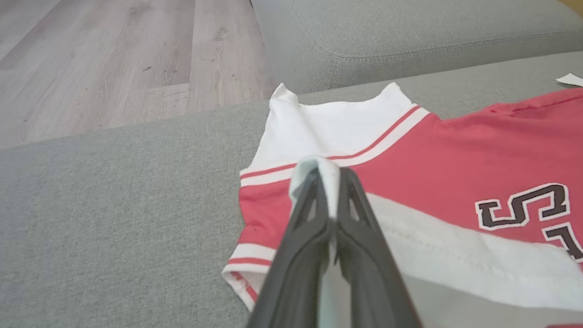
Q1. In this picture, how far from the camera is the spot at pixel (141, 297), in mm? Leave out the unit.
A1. 194

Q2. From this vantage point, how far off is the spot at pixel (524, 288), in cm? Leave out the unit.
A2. 10.5

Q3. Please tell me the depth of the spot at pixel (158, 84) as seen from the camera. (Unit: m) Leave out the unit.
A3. 1.125

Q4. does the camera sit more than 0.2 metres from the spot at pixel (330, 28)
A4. Yes

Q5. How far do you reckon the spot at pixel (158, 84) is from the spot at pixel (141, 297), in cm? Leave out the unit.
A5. 104.8

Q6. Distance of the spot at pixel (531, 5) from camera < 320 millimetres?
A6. No

